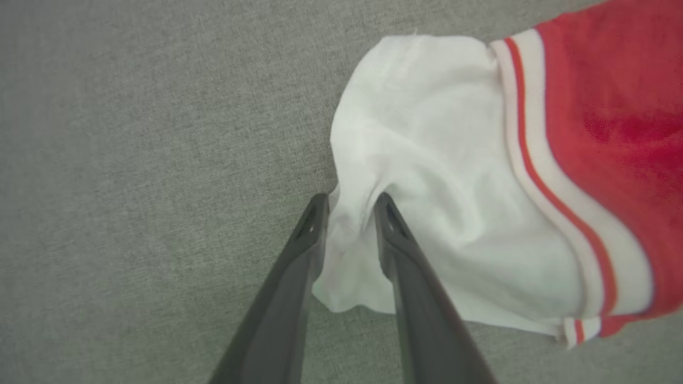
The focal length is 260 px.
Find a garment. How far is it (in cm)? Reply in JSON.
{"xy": [515, 136], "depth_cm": 10.3}
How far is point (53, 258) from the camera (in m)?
0.121
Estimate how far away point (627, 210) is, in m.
0.094
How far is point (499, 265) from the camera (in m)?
0.098
